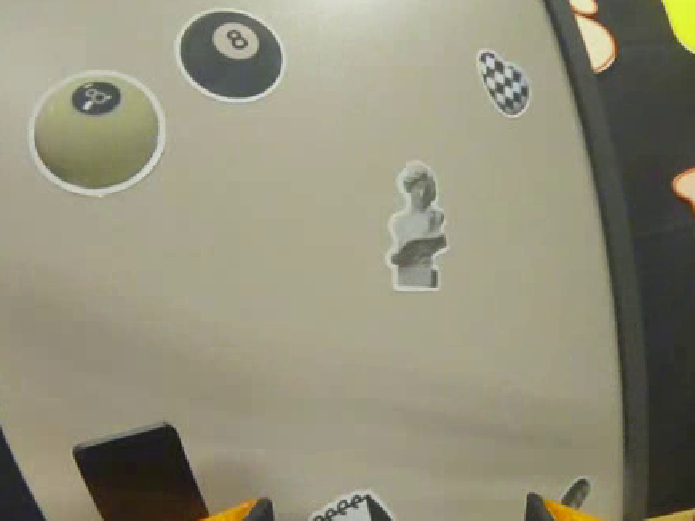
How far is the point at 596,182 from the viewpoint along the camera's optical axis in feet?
1.05

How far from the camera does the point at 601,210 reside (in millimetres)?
322

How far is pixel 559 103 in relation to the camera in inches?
12.15

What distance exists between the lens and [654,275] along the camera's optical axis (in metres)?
0.70

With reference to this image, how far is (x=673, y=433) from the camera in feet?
2.20

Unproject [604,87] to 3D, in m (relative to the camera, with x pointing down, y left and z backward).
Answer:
(-0.338, -0.419, -0.730)

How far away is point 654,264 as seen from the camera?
2.292ft

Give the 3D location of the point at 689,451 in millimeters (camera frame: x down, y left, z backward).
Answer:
(359, -572, -660)

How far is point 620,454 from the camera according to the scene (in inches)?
12.63

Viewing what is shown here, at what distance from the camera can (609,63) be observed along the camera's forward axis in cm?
72.9

